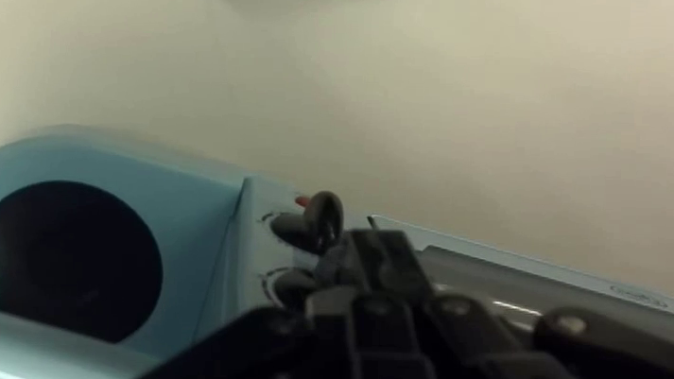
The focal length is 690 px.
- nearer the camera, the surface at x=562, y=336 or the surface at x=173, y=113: surface at x=562, y=336
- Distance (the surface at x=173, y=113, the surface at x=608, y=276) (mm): 231
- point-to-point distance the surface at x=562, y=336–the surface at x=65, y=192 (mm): 220
